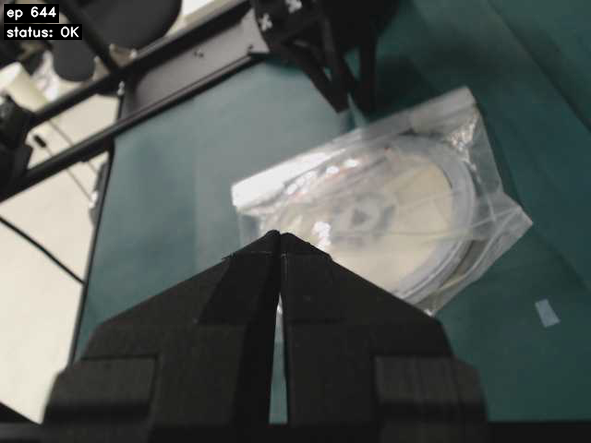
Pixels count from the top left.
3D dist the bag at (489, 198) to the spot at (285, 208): 0.175 m.
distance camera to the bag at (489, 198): 0.429 m.
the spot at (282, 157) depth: 0.576 m.
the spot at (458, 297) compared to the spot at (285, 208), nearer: The spot at (458, 297).
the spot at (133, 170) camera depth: 0.694 m.
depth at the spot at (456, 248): 0.413 m.
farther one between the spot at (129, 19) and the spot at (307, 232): The spot at (129, 19).
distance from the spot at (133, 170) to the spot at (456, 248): 0.416 m.
